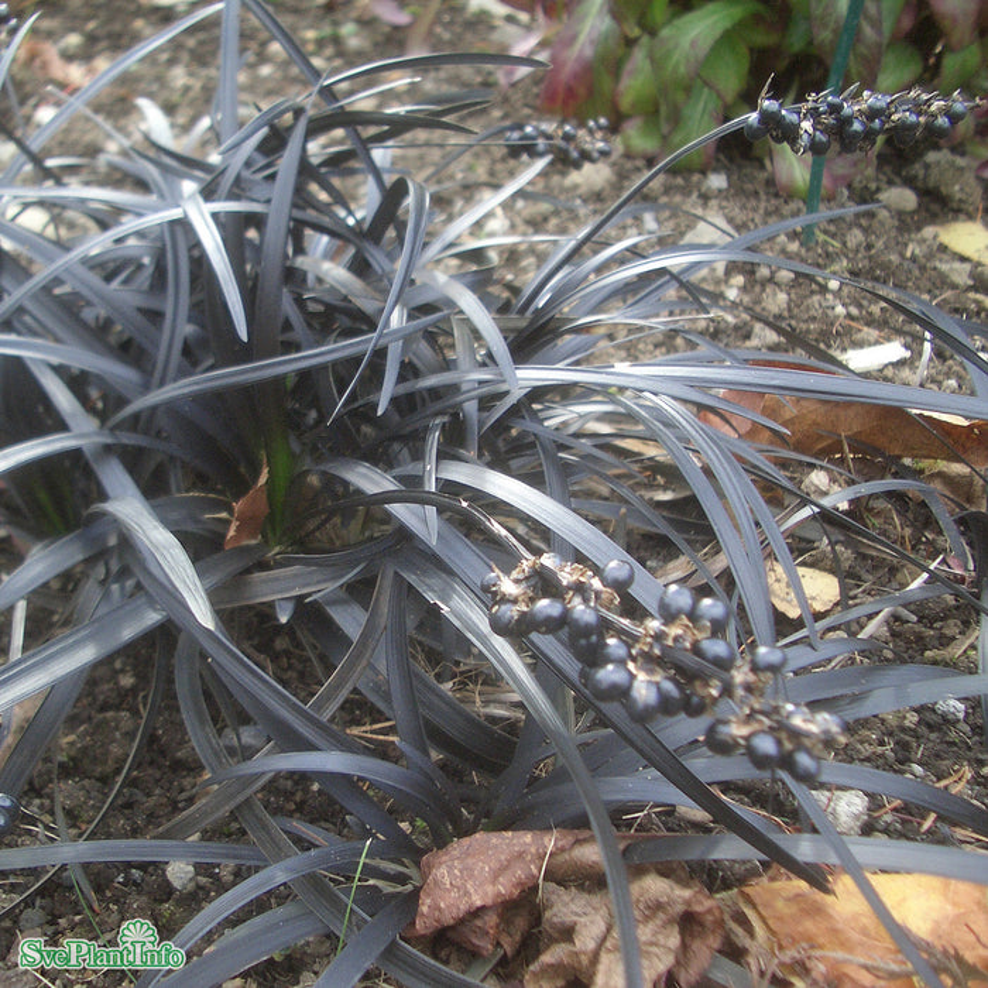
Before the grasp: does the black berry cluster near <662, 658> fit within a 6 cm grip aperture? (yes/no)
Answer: yes
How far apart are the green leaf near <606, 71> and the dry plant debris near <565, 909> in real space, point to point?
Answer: around 36.7 cm
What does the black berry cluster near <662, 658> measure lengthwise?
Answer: around 7.3 cm
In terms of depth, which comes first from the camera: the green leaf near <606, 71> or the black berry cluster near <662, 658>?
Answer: the black berry cluster
